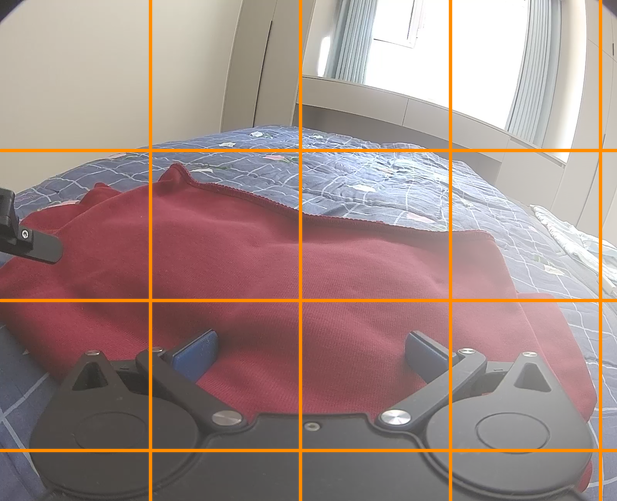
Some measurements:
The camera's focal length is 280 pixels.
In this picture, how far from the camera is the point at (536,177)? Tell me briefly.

Depth: 1.36 m.

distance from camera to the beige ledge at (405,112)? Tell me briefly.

Somewhere near 1.50 m.

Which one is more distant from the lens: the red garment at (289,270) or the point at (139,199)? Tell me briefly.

The point at (139,199), by depth.

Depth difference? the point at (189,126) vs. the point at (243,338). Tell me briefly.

by 1.41 m

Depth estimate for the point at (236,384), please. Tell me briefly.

It's roughly 0.12 m from the lens.

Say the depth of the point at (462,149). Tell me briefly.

That's 1.57 m.

